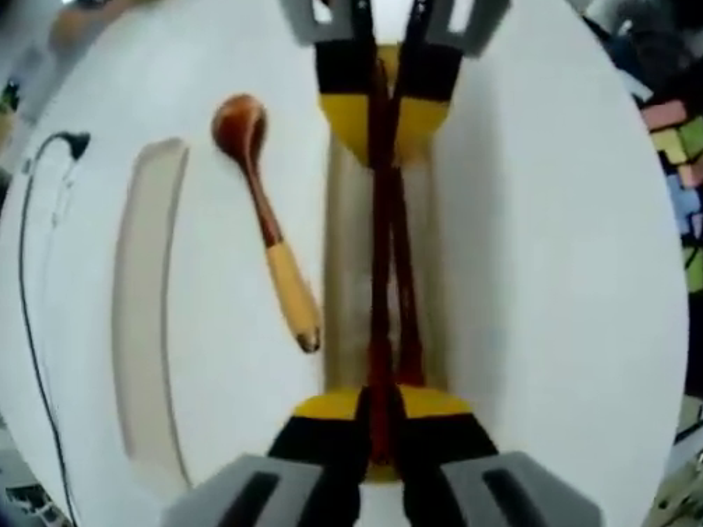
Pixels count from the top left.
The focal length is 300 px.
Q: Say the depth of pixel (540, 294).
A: Around 12.7 cm
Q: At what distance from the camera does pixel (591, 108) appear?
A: Around 14.9 cm
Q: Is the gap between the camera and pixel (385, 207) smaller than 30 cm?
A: Yes
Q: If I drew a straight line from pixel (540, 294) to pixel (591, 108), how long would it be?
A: Around 16.9 cm
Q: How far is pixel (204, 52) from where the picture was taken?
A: Around 21.6 cm
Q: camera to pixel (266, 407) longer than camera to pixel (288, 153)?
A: No
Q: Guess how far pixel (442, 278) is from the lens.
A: Around 13.4 cm
